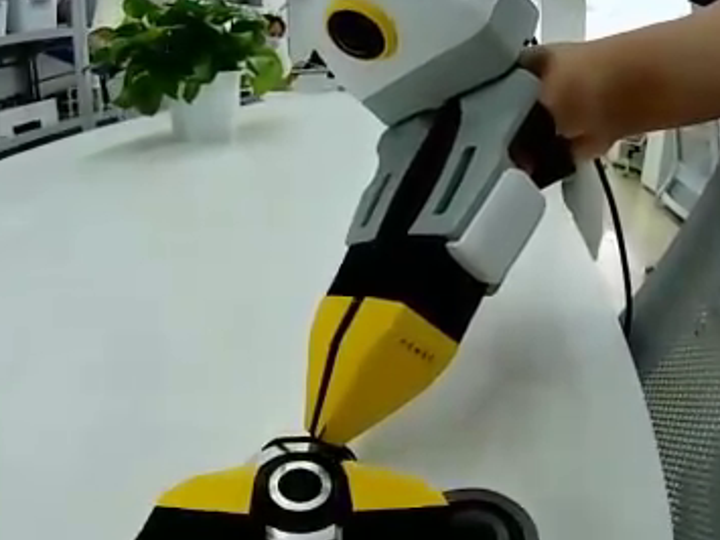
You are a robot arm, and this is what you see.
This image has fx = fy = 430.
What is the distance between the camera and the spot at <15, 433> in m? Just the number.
0.135
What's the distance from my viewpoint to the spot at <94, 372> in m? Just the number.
0.179
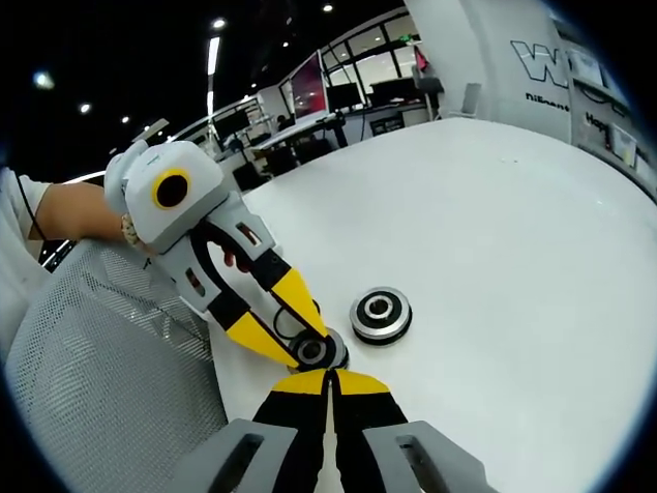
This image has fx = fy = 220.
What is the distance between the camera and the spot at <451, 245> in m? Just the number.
0.190
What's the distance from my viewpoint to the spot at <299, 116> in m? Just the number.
0.756
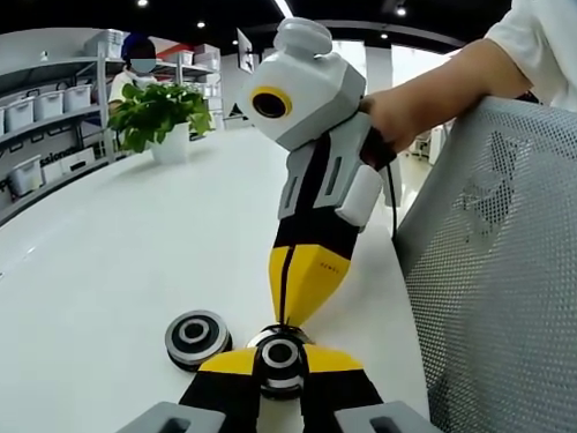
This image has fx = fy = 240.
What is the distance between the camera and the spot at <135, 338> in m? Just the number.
0.139
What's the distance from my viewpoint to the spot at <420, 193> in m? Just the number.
0.249
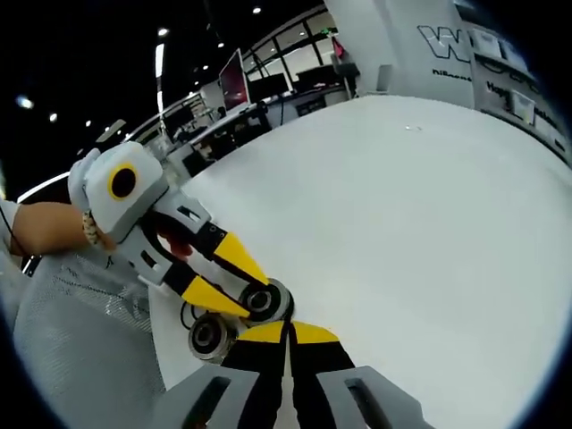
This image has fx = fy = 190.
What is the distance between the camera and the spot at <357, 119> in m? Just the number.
0.436
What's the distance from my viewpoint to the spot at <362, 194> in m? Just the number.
0.205
